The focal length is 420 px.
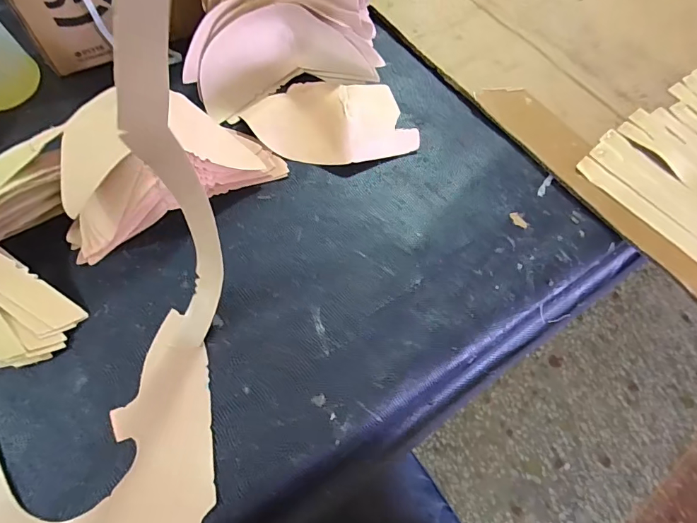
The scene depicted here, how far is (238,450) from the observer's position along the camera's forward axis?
251 mm

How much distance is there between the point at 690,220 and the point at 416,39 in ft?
0.937

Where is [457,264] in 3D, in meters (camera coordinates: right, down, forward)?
(0.082, 0.002, 0.315)

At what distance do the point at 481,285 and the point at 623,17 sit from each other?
0.366m

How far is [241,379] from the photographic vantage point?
272 mm

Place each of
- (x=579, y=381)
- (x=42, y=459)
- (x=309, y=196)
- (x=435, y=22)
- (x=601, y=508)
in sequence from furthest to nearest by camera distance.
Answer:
(x=579, y=381)
(x=601, y=508)
(x=435, y=22)
(x=309, y=196)
(x=42, y=459)

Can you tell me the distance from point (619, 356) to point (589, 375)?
0.117m

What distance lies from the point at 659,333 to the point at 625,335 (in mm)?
94

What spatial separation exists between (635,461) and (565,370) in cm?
25.4

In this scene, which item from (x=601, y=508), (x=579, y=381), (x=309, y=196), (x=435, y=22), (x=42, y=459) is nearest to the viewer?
(x=42, y=459)

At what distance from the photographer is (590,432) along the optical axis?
104.1 cm

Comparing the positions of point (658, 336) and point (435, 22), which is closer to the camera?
point (435, 22)

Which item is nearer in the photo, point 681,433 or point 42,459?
point 42,459

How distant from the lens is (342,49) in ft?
1.187

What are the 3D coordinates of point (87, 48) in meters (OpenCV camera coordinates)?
(-0.221, -0.180, 0.355)

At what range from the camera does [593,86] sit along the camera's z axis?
393 mm

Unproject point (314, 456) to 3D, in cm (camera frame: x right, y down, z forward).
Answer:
(-2.1, 11.9, 25.5)

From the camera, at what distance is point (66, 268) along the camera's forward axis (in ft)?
0.958

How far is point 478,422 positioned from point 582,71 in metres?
0.844

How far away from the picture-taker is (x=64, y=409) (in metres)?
0.257

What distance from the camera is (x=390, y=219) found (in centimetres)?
33.0

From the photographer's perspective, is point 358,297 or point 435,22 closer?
point 358,297

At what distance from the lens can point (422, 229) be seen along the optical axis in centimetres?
32.7
